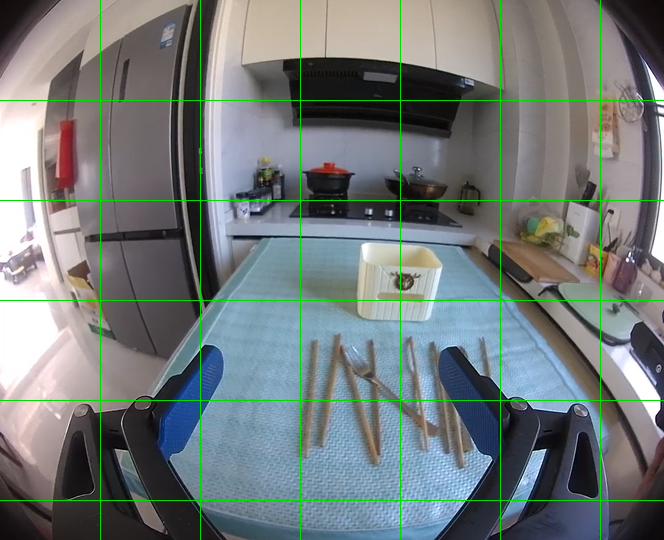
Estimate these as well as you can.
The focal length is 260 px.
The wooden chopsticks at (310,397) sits 34 cm from the camera.
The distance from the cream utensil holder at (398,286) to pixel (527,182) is 99 cm.
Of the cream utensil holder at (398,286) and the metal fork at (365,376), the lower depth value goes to the metal fork.
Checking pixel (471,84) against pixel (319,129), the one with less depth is pixel (471,84).
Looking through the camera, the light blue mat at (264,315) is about 52 cm away.
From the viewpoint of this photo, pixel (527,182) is 90 cm away.
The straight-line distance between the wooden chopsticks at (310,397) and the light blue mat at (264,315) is 23 cm.
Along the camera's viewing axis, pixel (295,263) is 77 cm out.
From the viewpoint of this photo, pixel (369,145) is 134 cm away.
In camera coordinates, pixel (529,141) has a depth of 81 cm.
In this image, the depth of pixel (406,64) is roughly 83 cm.
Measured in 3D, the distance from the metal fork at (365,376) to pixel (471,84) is 128 cm.
